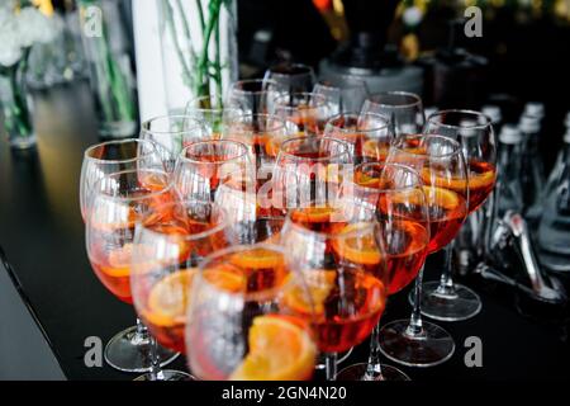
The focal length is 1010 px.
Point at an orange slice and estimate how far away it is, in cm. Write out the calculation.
Location: (278, 352)
Opposite edges: (229, 376), (312, 340)
Span in pixels = √((312 − 229)² + (376 − 340)²) = 90 px
Actual span ≈ 5.7 cm
Depth = focal length × actual span ÷ span in pixels = 1010 × 5.7 ÷ 90 = 64.0 cm
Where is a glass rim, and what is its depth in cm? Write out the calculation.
Location: (332, 234)
Opposite edges: (284, 223), (379, 225)
Span in pixels = √((379 − 284)² + (225 − 223)²) = 95 px
Actual span ≈ 6.6 cm
Depth = focal length × actual span ÷ span in pixels = 1010 × 6.6 ÷ 95 = 70.2 cm
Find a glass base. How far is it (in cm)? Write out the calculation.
Location: (416, 345)
Opposite edges: (380, 340), (454, 349)
Span in pixels = √((454 − 380)² + (349 − 340)²) = 75 px
Actual span ≈ 6.3 cm
Depth = focal length × actual span ÷ span in pixels = 1010 × 6.3 ÷ 75 = 84.8 cm
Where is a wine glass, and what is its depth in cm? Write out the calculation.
Location: (441, 234)
Opposite edges: (416, 366), (438, 137)
Span in pixels = √((438 − 416)² + (366 − 137)²) = 230 px
Actual span ≈ 19.3 cm
Depth = focal length × actual span ÷ span in pixels = 1010 × 19.3 ÷ 230 = 84.8 cm
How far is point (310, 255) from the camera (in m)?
0.683
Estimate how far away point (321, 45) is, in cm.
164.3
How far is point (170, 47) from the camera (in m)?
1.102
